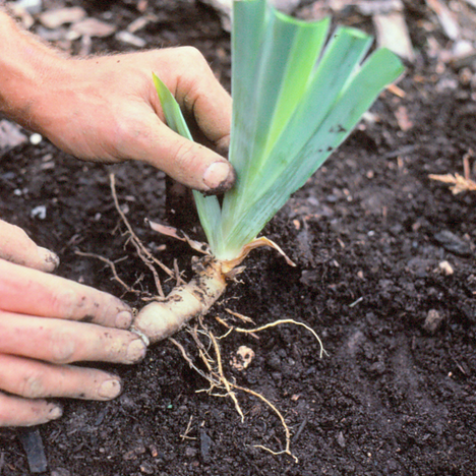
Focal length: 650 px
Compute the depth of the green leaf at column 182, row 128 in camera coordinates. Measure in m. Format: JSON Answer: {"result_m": 0.340}
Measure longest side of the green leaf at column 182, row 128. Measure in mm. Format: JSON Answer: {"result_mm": 98}
